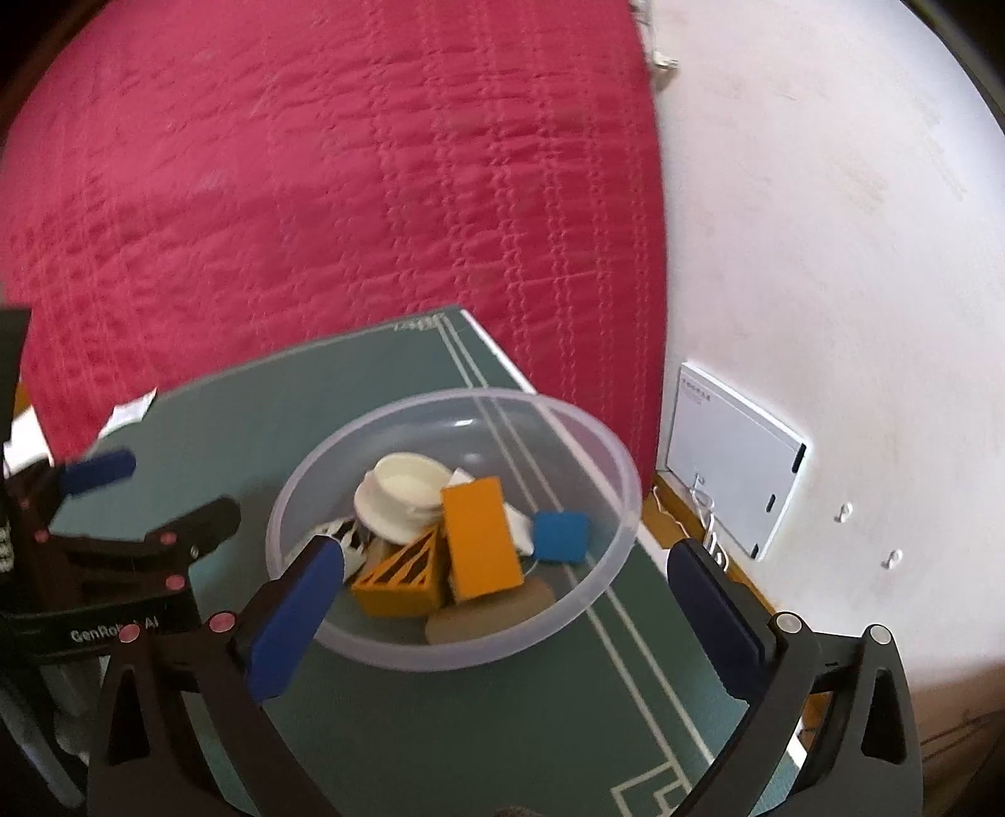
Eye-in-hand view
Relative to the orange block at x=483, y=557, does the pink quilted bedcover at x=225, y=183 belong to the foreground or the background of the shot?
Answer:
the background
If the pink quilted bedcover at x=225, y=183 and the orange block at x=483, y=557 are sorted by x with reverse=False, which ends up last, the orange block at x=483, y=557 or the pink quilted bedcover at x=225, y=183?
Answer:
the orange block
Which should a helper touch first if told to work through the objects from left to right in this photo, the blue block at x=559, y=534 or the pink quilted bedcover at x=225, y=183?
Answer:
the pink quilted bedcover
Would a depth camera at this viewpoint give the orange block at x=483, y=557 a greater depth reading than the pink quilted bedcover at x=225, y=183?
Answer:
no
